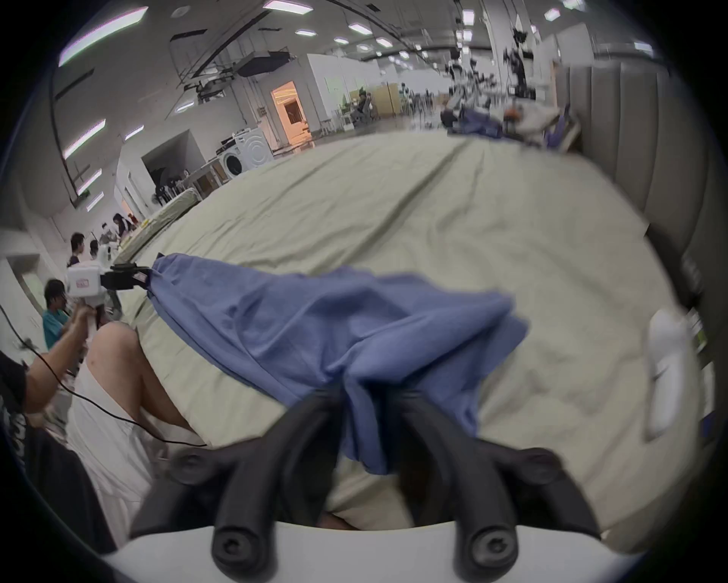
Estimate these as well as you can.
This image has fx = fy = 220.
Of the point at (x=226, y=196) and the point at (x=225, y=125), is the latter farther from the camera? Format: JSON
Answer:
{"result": true}
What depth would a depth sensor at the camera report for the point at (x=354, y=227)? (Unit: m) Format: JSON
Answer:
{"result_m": 0.29}
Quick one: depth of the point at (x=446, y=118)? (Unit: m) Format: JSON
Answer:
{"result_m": 2.78}
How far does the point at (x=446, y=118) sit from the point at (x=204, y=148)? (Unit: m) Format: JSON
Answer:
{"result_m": 7.04}
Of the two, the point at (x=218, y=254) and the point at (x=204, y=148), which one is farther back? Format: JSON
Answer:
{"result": "point at (x=204, y=148)"}
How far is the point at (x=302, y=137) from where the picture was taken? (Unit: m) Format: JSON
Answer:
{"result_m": 6.05}
